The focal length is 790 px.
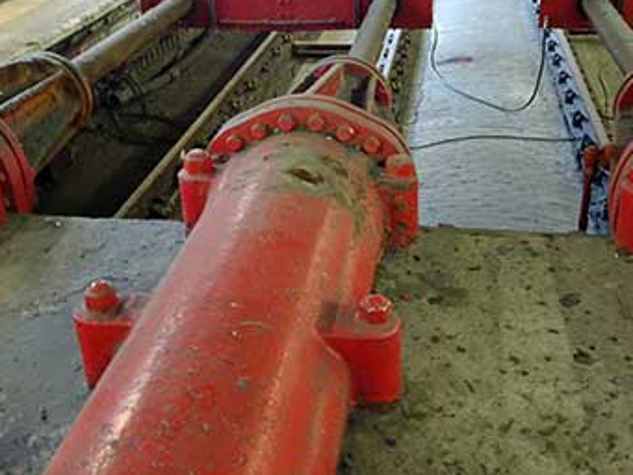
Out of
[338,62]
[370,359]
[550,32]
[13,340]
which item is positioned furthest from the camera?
[550,32]

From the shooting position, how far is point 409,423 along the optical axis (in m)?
1.67

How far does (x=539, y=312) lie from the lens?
6.58 ft

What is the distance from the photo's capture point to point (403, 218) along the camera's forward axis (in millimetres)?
2199

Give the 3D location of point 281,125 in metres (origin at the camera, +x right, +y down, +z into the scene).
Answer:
(-0.09, -0.30, 2.10)

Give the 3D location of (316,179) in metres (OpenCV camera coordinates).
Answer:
(0.00, -0.14, 1.89)

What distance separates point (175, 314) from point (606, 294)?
1.19m

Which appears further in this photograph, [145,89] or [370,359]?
[145,89]

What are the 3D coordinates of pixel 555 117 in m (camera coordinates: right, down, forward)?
(1.67, -0.84, 5.42)

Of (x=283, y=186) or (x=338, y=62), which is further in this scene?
(x=338, y=62)

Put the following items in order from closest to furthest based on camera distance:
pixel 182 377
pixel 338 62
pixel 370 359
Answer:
pixel 182 377
pixel 370 359
pixel 338 62

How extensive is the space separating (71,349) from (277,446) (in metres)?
0.95

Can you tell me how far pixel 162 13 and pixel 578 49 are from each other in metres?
4.26

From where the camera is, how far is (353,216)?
187cm

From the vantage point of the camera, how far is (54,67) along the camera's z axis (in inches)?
127

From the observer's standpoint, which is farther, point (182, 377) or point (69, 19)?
point (69, 19)

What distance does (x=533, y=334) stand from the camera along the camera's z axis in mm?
1925

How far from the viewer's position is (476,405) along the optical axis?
5.63ft

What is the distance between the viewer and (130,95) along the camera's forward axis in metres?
5.51

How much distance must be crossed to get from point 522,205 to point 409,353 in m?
2.65

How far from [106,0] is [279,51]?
2221 mm

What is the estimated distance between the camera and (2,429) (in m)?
1.79

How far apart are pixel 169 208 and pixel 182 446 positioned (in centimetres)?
359
